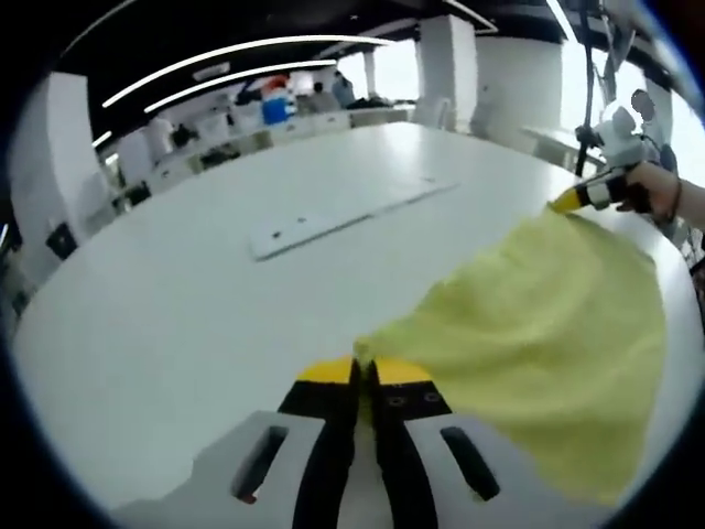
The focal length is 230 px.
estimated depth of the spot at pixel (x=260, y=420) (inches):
2.3
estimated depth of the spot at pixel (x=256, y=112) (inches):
63.7
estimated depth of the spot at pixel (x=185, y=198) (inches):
15.7
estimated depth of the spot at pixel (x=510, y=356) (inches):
4.1
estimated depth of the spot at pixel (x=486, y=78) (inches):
118.1
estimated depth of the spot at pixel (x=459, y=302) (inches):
5.5
